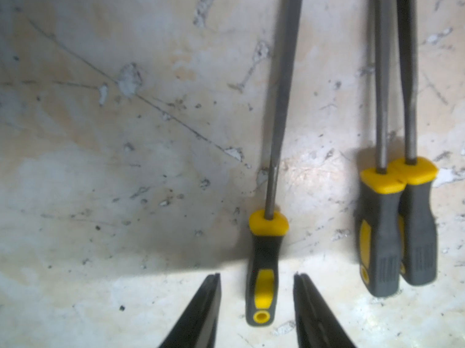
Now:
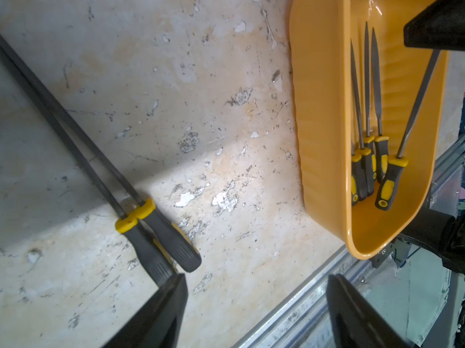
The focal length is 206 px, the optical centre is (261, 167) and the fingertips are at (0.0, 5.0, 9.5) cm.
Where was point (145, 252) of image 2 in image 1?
[387, 233]
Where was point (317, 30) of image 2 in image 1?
out of view
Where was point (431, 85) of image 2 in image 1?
out of view
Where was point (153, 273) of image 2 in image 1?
[380, 268]
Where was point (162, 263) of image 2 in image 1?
[396, 258]
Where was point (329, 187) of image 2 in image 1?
out of view
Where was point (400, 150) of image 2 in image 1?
out of view
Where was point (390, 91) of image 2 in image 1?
out of view
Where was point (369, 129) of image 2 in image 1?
out of view
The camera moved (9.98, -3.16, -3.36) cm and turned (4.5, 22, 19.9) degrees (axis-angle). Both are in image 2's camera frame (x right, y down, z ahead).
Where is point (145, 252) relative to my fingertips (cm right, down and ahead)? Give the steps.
In image 1: (387, 233)
Lens distortion: small
Corrected for the turn = (387, 233) rotated by (-4.5, -22, -19.9) degrees = (313, 211)
Disparity in x = 313 - 145 = 168 px
Pixels from centre = 313 - 261 = 52 px
Depth = (focal length * move right - pixels from centre * move ahead) / disparity = (206 * 9.98 - 52 * (-3.36)) / 168 = (2055.88 - (-174.72)) / 168 = 2230.6 / 168 = 13.3 cm
Right of the camera ~ -7.4 cm
Down from the camera ~ 5.1 cm
From the fingertips = (right, down, depth) - fingertips = (-7.4, 5.1, 13.3) - (0.0, 5.0, 9.5) = (-7.4, 0.1, 3.8) cm
Between the fingers? no
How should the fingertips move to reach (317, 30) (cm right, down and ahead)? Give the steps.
In image 1: out of view, so can't triangulate
Estimated depth ~ 14.3 cm
Right of the camera ~ 3.9 cm
Down from the camera ~ -9.0 cm
From the fingertips = (right, down, depth) - fingertips = (3.9, -9.0, 14.3) - (0.0, 5.0, 9.5) = (3.9, -14.0, 4.8) cm
Between the fingers? no
